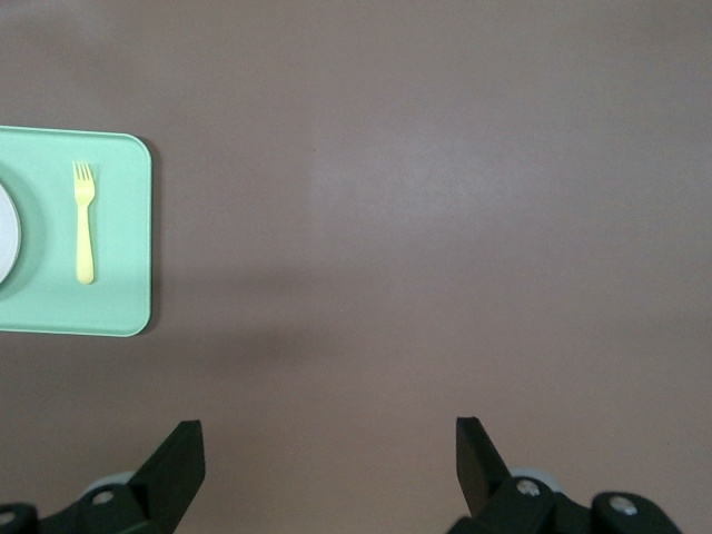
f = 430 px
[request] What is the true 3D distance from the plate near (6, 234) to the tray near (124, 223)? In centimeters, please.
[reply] Close to 15.4 centimetres.
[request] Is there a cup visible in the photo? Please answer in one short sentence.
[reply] No, there is no cup visible in the photo.
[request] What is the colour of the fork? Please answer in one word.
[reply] Yellow
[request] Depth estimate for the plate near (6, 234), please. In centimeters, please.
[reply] The camera is 55.9 centimetres from the plate near (6, 234).
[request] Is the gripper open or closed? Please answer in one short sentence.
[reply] The gripper is open.
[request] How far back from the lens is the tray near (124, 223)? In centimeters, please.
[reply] I'd estimate 56.3 centimetres.
